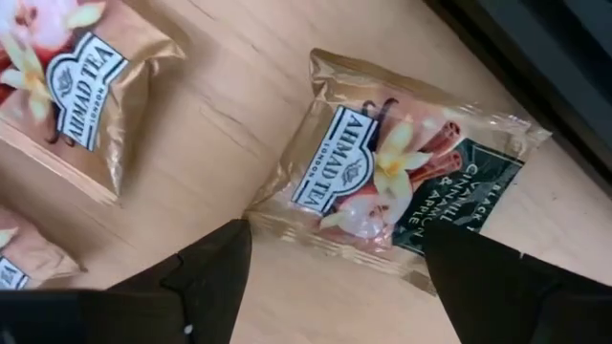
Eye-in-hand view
Operator: fingertips to the sachet at x=392, y=182, full move in tool frame pls
Robot: You'd move 1.3 cm right, 2.3 cm up and 1.5 cm back.
